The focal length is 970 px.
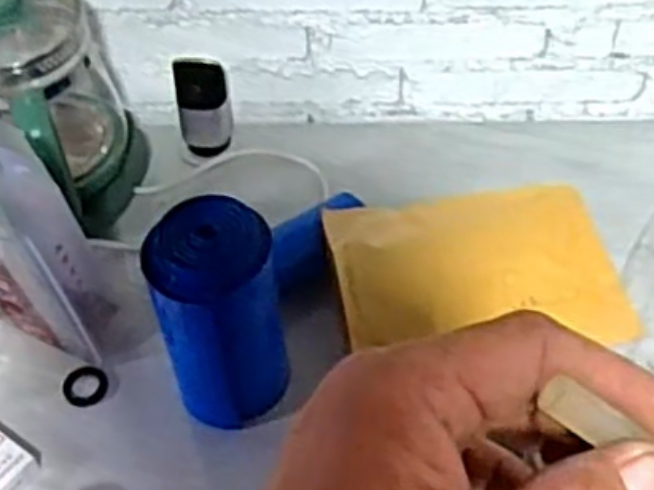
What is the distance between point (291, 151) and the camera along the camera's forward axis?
3.353 ft

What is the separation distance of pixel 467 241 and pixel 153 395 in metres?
0.317

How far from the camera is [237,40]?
983mm

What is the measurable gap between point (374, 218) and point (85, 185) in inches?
11.03

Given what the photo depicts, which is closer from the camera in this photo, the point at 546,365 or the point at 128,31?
the point at 546,365

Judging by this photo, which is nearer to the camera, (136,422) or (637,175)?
(136,422)

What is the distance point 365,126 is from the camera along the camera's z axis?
104.9cm

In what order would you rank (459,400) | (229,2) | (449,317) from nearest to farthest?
(459,400)
(449,317)
(229,2)

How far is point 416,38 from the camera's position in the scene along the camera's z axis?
0.969 metres

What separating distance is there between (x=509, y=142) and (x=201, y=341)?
0.443 metres

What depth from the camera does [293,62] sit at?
0.989 meters

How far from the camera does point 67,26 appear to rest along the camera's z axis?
892 mm

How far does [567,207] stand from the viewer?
92.9 cm

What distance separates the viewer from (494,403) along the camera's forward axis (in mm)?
247

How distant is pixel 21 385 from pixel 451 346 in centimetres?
68.4

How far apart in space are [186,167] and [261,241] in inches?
13.21

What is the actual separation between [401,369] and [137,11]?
2.620ft

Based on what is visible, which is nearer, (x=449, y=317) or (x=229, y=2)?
(x=449, y=317)

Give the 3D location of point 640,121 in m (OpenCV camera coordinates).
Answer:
(0.328, -0.129, 1.035)

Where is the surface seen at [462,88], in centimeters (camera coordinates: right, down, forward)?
(14.0, -16.2, 101.8)

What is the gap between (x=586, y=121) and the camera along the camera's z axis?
1035mm

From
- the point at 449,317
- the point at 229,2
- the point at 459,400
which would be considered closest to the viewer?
the point at 459,400

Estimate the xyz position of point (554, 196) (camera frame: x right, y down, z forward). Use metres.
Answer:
(0.218, -0.046, 0.943)
